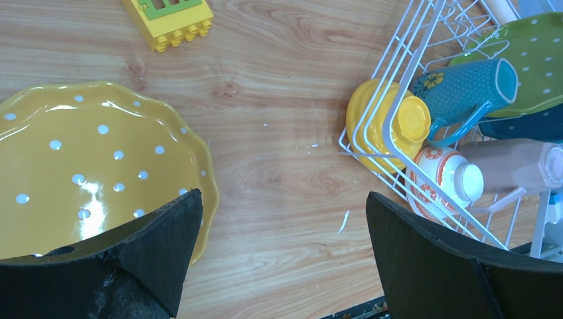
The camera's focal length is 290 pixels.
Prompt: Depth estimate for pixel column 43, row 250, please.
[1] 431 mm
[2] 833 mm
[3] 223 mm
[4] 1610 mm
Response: [3]

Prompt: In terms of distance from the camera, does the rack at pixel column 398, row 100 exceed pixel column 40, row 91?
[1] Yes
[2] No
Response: [1]

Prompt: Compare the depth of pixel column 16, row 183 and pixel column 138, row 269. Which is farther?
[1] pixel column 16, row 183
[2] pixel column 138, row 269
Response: [1]

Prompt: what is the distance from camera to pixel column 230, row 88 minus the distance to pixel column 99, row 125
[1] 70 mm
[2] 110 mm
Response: [1]

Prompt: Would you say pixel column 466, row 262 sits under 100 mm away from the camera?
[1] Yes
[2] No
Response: [1]

